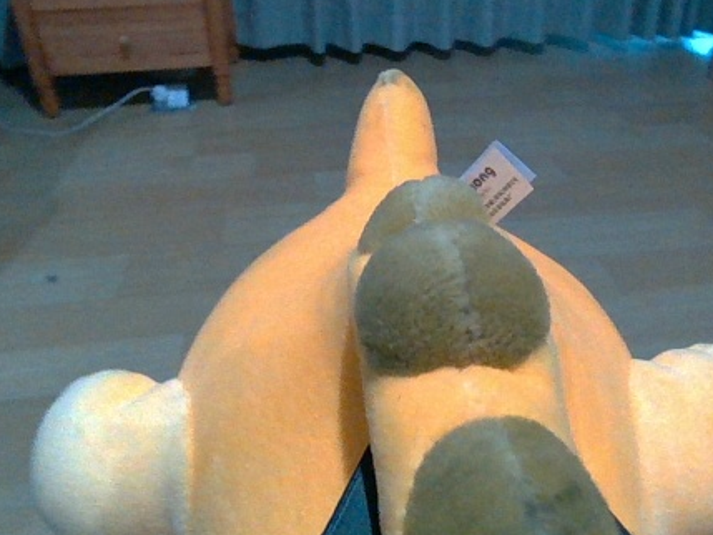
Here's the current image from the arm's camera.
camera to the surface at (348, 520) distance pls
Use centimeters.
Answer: I'd estimate 7.3 centimeters.
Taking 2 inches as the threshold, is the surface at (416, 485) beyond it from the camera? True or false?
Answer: True
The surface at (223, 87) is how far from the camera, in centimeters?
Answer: It's 163.8 centimeters away.
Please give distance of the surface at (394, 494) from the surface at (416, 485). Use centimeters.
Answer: Straight line: 0.3 centimeters.
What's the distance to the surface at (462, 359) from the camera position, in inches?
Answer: About 2.9 inches.
